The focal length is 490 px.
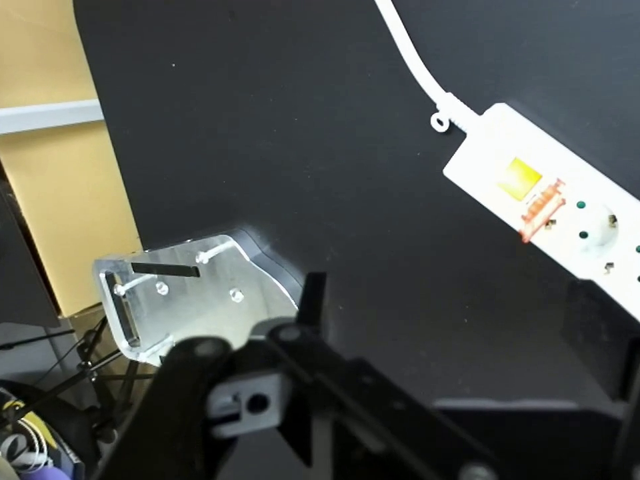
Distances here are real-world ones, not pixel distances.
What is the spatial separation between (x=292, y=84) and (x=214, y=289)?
208 mm

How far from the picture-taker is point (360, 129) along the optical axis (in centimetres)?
36.3

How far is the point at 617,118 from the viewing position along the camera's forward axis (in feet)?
0.91

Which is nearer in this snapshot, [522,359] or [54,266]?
[522,359]

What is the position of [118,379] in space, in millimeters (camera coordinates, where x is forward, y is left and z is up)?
(1882, 746, -520)

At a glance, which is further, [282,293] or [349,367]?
[282,293]

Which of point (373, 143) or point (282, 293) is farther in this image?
point (282, 293)

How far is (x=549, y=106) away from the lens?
0.964ft

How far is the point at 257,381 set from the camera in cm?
11.4

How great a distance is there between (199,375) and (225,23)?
1.159 feet

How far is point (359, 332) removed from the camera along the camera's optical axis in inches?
16.96

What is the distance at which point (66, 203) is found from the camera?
3.747 feet

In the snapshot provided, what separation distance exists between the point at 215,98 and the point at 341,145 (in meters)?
0.12

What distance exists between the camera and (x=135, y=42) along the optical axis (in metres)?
0.45

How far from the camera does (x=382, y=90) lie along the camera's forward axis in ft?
1.13

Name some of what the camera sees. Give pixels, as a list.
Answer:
- clear bolted bracket [203,301]
- white cable [420,71]

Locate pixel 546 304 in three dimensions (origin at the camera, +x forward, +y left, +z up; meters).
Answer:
(0.336, -0.161, -0.046)

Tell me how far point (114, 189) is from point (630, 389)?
48.94 inches
